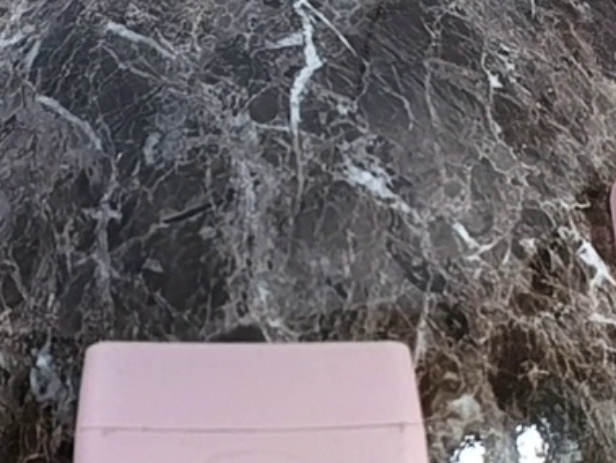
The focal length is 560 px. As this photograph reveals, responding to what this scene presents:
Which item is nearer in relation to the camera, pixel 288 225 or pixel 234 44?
pixel 288 225

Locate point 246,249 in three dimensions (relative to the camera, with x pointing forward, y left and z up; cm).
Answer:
(17.3, 1.9, -0.6)

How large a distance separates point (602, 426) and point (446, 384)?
0.06 m

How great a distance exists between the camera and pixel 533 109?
236 millimetres

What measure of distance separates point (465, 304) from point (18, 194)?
15.3 cm

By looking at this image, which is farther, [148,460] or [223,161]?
[223,161]

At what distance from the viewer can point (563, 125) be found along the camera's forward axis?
23.3 cm

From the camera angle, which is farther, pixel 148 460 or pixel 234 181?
pixel 234 181

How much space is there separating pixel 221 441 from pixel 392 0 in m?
0.25

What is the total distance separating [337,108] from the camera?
0.21m

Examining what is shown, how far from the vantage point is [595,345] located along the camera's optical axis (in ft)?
0.57

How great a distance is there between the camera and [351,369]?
92 millimetres

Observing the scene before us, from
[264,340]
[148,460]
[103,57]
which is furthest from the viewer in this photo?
[103,57]

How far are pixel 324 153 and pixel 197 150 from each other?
4.5 cm

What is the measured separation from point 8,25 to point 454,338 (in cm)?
23.2

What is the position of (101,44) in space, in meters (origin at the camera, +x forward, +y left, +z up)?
(0.219, 0.087, 0.081)

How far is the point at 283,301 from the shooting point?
0.17 meters

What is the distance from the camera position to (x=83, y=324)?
15.0 centimetres

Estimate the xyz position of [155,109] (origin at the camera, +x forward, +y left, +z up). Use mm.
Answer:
(201, 57, 46)

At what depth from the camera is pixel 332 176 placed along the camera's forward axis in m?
0.20

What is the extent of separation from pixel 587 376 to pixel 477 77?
14.0cm

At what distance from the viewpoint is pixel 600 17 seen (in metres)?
0.30

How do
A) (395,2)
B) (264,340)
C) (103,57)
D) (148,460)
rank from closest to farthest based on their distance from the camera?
1. (148,460)
2. (264,340)
3. (103,57)
4. (395,2)
